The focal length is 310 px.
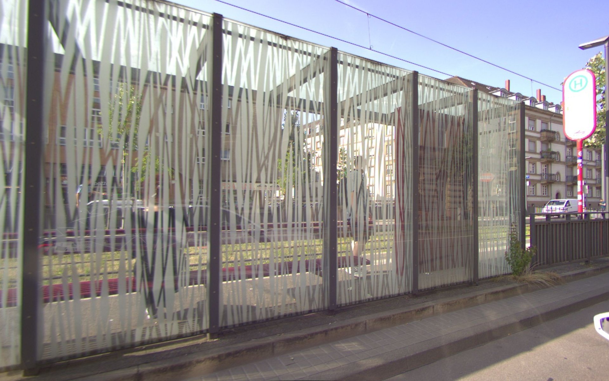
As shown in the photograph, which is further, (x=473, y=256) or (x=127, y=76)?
(x=473, y=256)

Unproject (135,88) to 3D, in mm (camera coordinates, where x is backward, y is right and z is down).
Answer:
(-2346, -1289, -755)

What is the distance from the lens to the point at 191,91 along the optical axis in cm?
257

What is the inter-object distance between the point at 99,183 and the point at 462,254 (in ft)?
14.2

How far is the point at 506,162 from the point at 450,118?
52.1 inches

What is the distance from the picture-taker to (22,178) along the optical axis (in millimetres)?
2026

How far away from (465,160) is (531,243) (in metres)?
1.59

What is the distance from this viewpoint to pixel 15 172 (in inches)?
79.9

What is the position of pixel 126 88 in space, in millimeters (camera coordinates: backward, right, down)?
(-2339, -1353, -752)

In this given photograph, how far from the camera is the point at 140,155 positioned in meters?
2.45

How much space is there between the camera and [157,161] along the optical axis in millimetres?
2492

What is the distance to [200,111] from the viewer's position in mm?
2600

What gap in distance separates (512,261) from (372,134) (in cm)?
310

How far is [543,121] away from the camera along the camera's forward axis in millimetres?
49971

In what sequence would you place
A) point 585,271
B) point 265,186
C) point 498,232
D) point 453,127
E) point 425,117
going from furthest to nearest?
1. point 585,271
2. point 498,232
3. point 453,127
4. point 425,117
5. point 265,186

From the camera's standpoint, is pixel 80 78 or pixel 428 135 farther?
pixel 428 135

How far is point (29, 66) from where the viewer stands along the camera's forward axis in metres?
2.05

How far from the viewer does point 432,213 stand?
413cm

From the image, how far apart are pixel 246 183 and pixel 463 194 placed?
314 centimetres

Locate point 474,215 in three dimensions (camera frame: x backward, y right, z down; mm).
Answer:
(-4398, 2353, 306)

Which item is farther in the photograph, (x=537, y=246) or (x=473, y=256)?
(x=537, y=246)

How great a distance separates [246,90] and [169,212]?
48.6 inches

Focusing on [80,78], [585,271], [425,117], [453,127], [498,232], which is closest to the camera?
[80,78]
